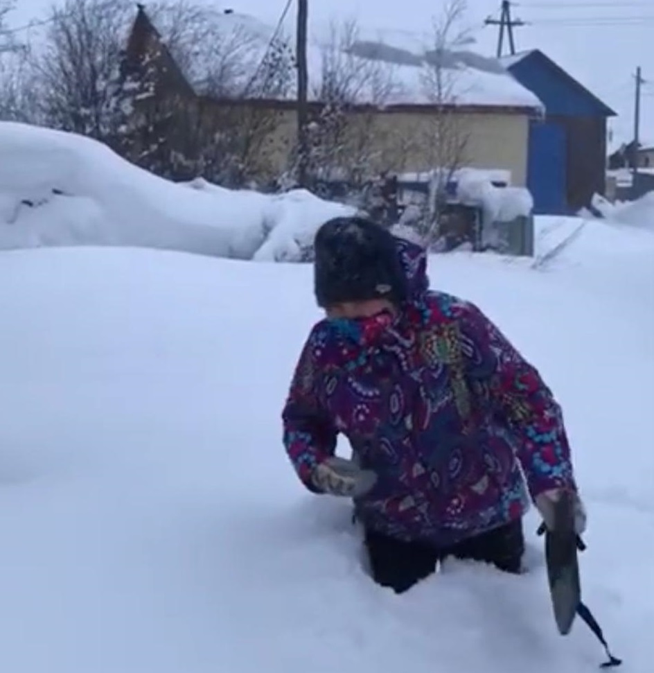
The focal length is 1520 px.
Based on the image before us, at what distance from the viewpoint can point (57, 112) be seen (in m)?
16.0

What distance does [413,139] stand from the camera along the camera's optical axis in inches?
799

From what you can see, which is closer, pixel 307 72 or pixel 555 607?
pixel 555 607

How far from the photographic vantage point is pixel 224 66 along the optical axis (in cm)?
1888

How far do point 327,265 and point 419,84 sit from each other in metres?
23.4

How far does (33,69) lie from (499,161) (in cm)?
1224

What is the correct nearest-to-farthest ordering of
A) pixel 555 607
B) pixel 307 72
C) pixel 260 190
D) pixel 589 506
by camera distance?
pixel 555 607 → pixel 589 506 → pixel 260 190 → pixel 307 72

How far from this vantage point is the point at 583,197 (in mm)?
36469

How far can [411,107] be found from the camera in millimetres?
24359

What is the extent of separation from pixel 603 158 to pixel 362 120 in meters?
19.5

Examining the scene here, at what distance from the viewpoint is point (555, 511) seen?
2855 mm

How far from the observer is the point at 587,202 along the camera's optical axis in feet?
119

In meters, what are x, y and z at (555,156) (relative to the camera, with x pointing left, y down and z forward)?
(-5.21, -4.11, 34.75)

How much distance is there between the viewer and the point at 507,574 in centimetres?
326

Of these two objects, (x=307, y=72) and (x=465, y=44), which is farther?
(x=465, y=44)

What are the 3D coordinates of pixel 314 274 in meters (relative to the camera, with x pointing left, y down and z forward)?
(0.02, -0.13, 3.13)

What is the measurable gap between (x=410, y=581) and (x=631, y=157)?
60667 mm

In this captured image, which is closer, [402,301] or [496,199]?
[402,301]

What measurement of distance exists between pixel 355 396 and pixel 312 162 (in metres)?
12.5

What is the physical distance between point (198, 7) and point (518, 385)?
18.1 meters

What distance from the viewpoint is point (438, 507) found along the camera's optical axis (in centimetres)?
316

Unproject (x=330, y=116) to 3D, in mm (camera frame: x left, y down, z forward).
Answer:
(-36, -2541, 17547)

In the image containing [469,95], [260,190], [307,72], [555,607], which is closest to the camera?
[555,607]
